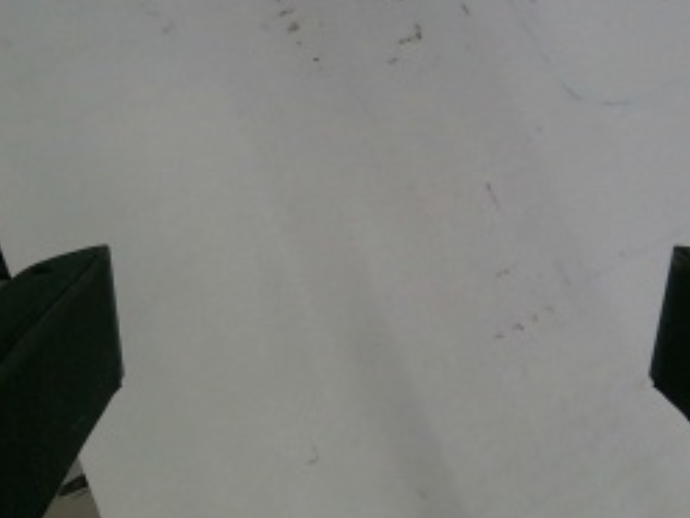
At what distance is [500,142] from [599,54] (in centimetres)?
7.7

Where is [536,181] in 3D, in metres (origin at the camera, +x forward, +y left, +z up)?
(0.312, -0.098, 0.040)

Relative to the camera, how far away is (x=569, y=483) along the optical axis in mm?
286

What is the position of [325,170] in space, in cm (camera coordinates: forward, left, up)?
(30.9, 1.0, 4.6)

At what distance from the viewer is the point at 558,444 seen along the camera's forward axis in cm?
28.9

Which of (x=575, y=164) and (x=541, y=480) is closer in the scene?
(x=541, y=480)

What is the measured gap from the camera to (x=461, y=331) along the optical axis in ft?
0.973

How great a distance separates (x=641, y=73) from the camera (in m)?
0.325

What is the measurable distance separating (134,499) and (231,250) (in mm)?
124

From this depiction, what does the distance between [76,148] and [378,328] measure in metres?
0.180

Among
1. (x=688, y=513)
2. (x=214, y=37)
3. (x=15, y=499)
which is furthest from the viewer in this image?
(x=214, y=37)

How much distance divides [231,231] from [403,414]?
12.2cm

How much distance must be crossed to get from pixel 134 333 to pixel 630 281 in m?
0.246

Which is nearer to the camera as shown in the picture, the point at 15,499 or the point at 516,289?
the point at 15,499

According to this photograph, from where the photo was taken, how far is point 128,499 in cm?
27.7

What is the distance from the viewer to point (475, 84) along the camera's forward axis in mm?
320

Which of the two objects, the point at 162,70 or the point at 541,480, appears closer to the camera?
the point at 541,480

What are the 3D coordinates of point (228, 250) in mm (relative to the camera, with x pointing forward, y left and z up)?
(300, 58, 4)

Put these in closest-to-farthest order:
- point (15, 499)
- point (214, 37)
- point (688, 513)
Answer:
point (15, 499)
point (688, 513)
point (214, 37)

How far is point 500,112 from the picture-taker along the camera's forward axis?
0.318m

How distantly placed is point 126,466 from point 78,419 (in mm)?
221

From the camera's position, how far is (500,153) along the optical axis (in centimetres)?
31.4

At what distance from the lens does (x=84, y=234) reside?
0.298 m
